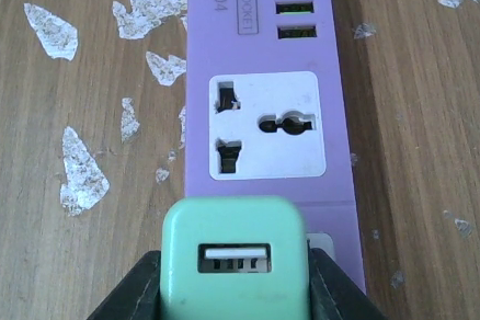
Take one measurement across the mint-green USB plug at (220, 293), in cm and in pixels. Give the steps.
Actual size ≈ 2.5 cm
Opposite edges: (160, 293), (308, 293)
Apparent size = 308 − 160 = 148 px
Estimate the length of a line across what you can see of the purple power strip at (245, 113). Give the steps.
Actual size ≈ 4.7 cm
Opposite edges: (186, 121), (343, 102)
Apparent size = √((343 − 186)² + (121 − 102)²) = 158 px
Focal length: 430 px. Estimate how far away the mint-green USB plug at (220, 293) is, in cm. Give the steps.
Depth = focal length × actual size / apparent size = 430 × 2.5 / 148 = 7.3 cm
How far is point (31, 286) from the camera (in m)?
0.15
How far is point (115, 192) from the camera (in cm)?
15.6
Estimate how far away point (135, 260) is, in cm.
14.7
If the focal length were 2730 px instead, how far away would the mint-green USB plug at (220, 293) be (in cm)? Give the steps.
Depth = focal length × actual size / apparent size = 2730 × 2.5 / 148 = 46.1 cm
